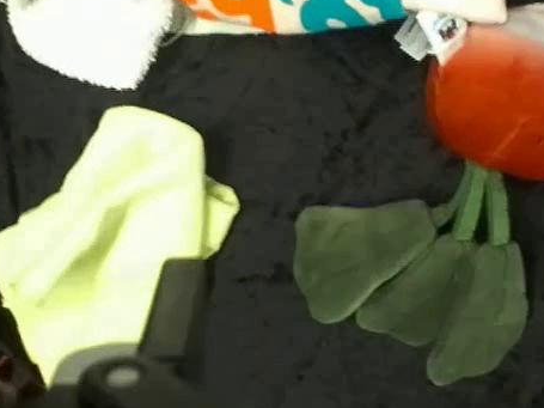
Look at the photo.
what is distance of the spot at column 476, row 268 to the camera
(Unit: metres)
0.417 metres
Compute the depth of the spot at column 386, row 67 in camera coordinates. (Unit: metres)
0.454 metres
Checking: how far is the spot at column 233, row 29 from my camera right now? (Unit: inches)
18.0 inches
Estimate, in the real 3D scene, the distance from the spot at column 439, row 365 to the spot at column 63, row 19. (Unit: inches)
10.1 inches
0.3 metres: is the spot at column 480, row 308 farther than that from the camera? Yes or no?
yes
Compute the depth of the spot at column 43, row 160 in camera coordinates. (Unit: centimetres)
51.6 centimetres
